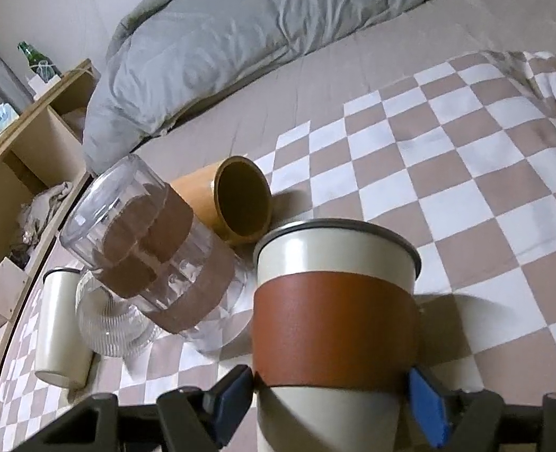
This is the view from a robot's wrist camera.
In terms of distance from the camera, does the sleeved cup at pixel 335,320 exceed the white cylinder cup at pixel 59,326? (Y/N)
N

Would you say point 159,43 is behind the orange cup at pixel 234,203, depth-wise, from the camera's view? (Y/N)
Y

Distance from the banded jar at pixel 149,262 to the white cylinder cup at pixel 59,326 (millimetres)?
188

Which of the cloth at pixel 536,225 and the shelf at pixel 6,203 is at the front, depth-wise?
cloth

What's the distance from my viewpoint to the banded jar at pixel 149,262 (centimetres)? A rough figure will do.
22

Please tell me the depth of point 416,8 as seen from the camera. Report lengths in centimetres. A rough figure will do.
75

